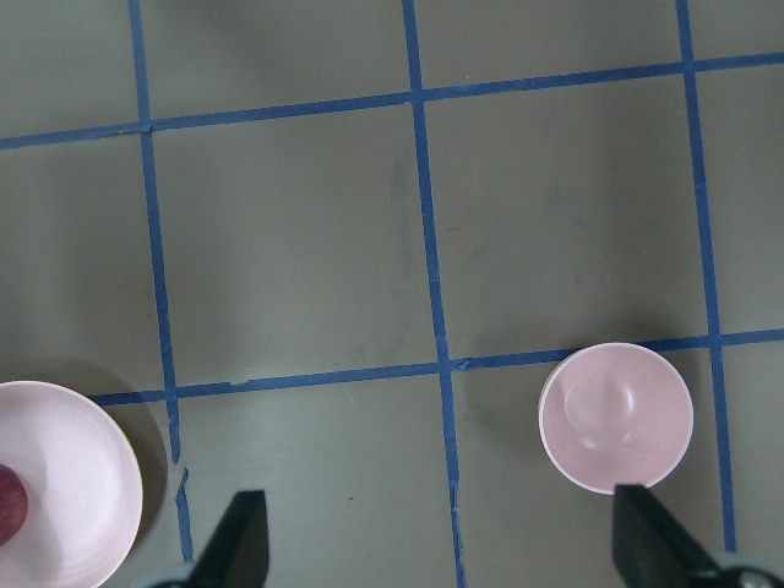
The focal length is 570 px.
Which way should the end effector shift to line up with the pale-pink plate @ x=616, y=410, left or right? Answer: right
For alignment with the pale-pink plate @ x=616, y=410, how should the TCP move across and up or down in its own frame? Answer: 17.7 cm right; 7.6 cm down
